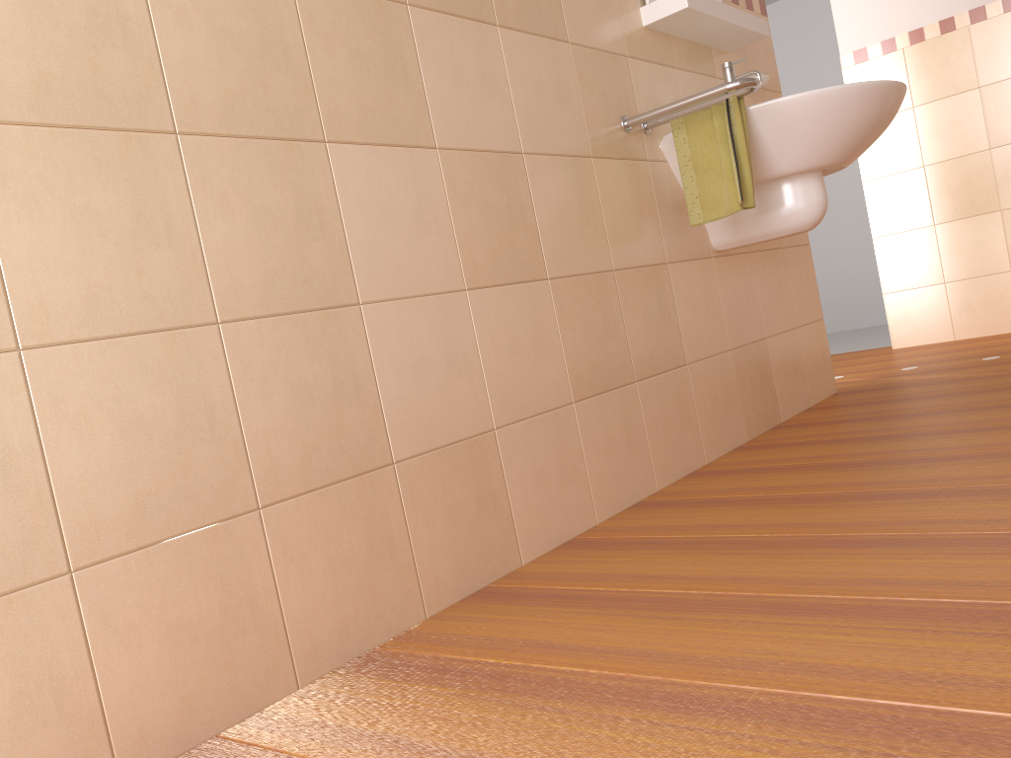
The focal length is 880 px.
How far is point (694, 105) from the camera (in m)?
2.092
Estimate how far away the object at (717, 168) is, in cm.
216.1
